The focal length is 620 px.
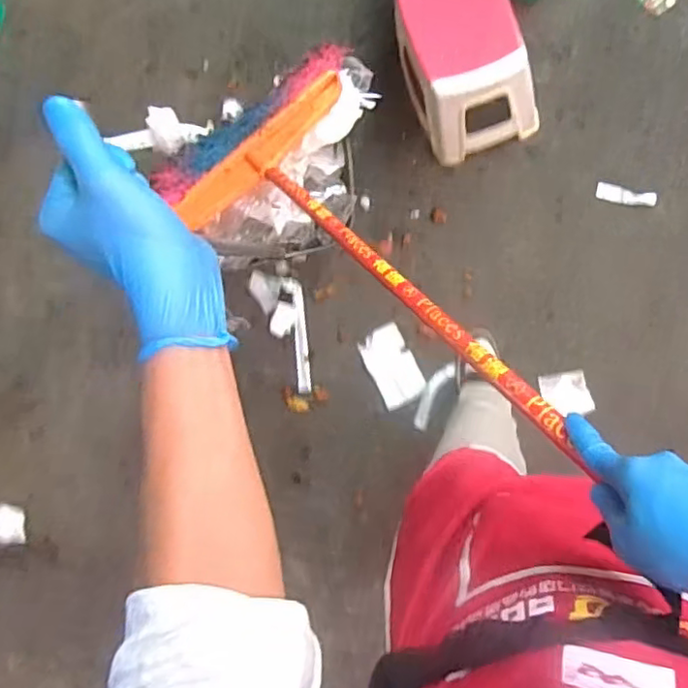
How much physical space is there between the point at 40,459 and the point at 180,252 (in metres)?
1.521

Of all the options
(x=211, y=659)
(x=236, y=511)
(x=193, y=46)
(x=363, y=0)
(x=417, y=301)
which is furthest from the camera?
(x=193, y=46)

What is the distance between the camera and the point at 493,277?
1381mm

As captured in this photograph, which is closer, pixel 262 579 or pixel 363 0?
pixel 262 579

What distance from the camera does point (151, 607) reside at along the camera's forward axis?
0.393 m

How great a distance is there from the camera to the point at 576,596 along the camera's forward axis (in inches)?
16.99

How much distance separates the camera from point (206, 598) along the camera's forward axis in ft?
1.307

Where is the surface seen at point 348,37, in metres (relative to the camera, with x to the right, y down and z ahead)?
(0.021, -0.770, 1.480)

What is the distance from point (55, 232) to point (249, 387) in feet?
3.680

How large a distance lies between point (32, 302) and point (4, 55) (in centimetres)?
63.8

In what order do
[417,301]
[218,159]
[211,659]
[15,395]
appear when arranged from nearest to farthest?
[211,659] → [417,301] → [218,159] → [15,395]

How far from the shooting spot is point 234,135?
0.952m

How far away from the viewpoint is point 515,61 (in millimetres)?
1108

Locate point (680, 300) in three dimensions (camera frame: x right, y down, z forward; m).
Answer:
(0.784, -0.100, 1.293)

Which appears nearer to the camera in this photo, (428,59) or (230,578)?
(230,578)

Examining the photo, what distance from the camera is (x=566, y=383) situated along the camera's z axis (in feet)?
4.472

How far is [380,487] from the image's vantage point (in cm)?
145.8

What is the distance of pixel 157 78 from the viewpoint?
1626 mm

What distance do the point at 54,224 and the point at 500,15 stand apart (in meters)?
0.992

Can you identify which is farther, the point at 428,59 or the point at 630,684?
the point at 428,59

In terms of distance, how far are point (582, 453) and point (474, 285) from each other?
992 mm

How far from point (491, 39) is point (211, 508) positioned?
105.2 centimetres

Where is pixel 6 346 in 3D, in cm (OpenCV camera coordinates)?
(-80.0, -1.7, 175.3)
